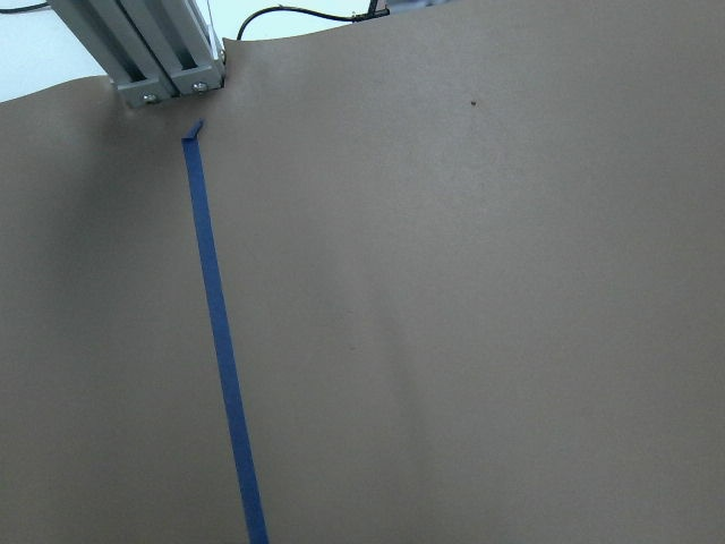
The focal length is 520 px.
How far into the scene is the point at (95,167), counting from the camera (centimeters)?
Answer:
34.0 centimeters
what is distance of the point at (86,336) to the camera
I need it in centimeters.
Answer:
31.4 centimeters
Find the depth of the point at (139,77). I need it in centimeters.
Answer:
32.3 centimeters
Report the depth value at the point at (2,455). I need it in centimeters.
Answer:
29.8 centimeters
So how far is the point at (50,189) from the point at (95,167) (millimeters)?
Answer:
32 millimeters
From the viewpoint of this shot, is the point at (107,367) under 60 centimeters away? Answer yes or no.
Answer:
yes
